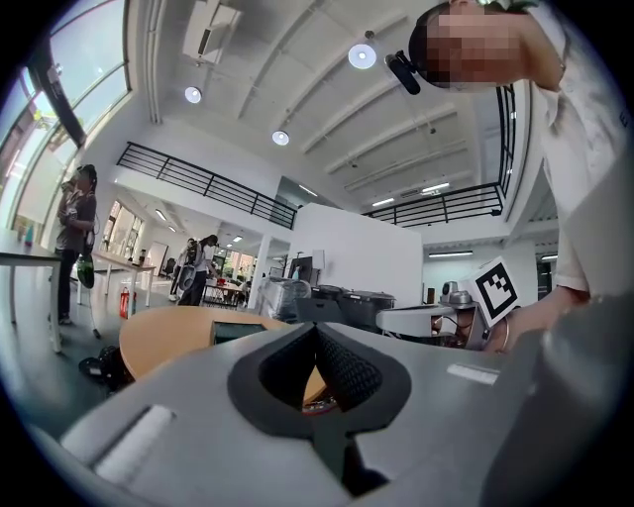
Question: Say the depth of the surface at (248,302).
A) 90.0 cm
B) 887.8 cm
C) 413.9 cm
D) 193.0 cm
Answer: C

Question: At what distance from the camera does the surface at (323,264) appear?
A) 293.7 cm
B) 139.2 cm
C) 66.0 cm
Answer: A

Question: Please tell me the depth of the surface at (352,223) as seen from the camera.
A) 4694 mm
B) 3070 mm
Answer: B

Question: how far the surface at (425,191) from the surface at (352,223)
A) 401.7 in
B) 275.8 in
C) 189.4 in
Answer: C

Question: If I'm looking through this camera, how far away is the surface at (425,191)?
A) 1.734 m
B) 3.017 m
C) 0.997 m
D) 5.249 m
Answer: D

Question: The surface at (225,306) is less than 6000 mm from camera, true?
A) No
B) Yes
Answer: B

